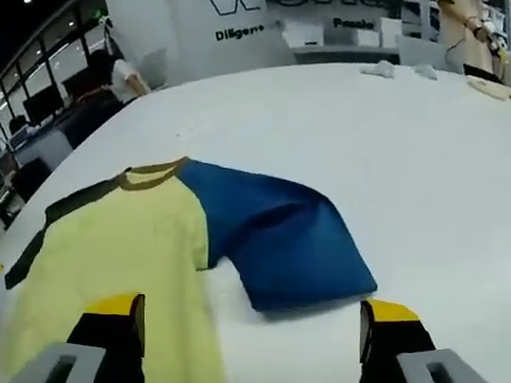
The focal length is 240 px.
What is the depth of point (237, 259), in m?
0.220
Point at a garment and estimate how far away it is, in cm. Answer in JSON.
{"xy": [136, 233], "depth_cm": 27.0}
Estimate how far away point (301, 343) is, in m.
0.150
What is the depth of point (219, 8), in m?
1.907
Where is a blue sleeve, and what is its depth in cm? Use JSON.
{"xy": [283, 235], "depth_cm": 22.2}
